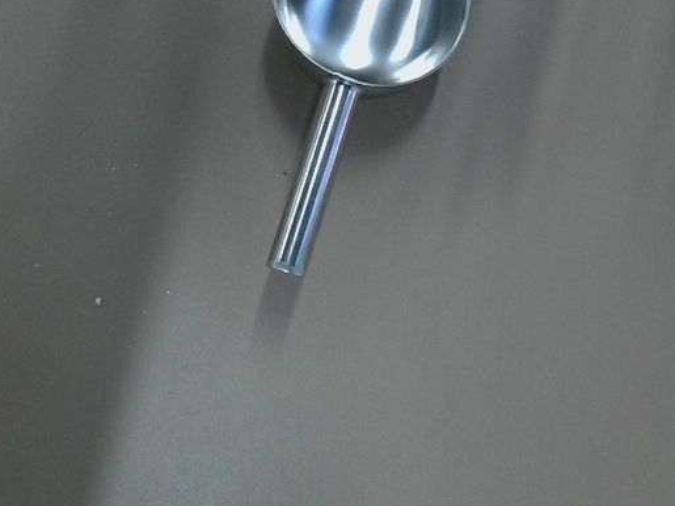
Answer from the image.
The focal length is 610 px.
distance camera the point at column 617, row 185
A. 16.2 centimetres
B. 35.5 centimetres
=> B
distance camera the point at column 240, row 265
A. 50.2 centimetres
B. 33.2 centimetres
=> B
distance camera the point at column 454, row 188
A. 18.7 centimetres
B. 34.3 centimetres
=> B
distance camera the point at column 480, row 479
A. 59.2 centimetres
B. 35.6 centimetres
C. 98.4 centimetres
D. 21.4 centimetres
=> B
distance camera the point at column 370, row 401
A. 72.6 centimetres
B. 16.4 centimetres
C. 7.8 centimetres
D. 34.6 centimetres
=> D
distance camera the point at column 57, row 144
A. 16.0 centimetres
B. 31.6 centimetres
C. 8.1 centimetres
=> B
